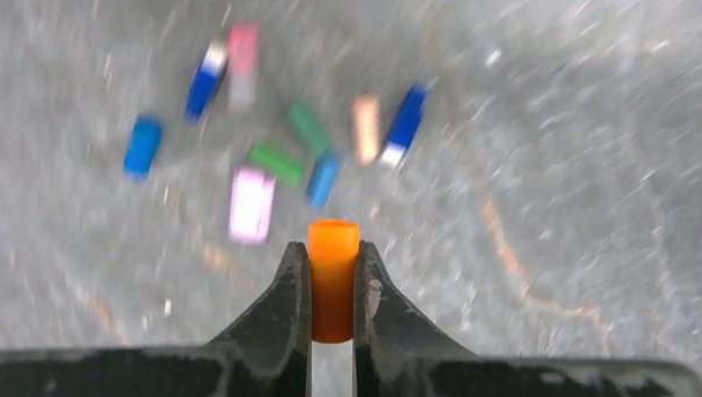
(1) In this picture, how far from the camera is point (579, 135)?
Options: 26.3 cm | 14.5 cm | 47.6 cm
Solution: 26.3 cm
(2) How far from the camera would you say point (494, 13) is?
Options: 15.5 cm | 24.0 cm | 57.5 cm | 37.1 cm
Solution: 24.0 cm
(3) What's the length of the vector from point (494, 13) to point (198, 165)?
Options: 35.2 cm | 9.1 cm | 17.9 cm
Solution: 17.9 cm
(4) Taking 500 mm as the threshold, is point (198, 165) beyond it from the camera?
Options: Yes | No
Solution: No
